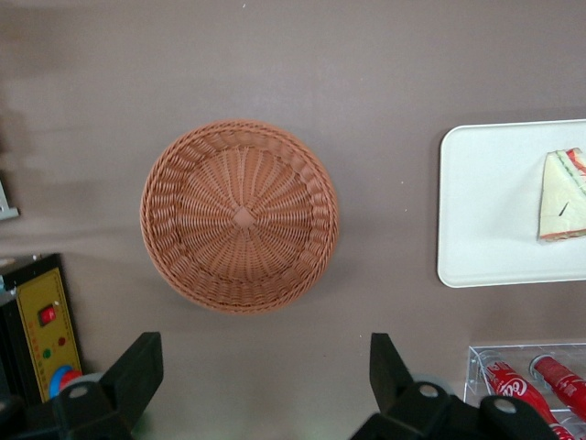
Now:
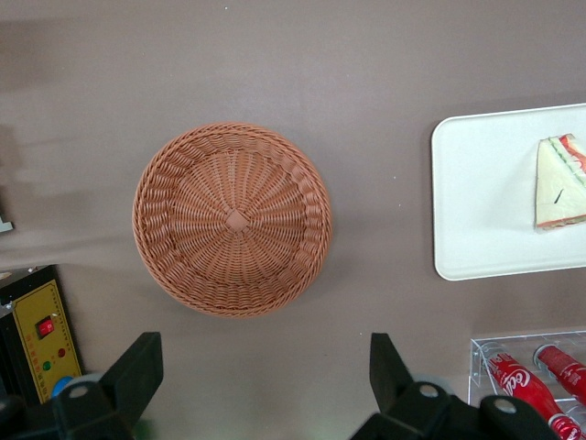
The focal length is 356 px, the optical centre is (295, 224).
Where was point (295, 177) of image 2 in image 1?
[304, 177]
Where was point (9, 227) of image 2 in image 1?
[15, 214]
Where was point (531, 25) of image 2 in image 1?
[545, 38]
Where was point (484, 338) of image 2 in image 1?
[482, 346]
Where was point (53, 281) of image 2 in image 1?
[56, 270]
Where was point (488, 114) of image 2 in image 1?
[498, 124]
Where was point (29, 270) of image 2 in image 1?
[33, 258]
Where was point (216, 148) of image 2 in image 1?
[227, 145]
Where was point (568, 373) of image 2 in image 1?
[563, 384]
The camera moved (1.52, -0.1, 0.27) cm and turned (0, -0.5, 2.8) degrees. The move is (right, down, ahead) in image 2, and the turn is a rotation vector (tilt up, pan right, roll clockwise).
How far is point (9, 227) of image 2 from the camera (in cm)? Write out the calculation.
Match in image 1: (15, 214)
Lens distortion: small
With the camera's turn undone = (15, 214) rotated by (0, 0.5, -2.8) degrees = (20, 228)
Shift in x = 20 − 9 = 11 px
Pixels from centre = 20 − 295 = -275 px
Depth = (focal length × move right − pixels from centre × move ahead) / shift = (356 × 1.52 − (-275) × 0.27) / 11 = (541.12 − (-74.25)) / 11 = 615.37 / 11 = 55.9 cm
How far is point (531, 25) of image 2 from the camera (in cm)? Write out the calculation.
Match in image 1: (545, 38)
Lens distortion: small
With the camera's turn undone = (545, 38) rotated by (0, 0.5, -2.8) degrees = (540, 25)
Shift in x = 540 − 531 = 9 px, too small to triangulate
Estimated depth ≈ 52.6 cm
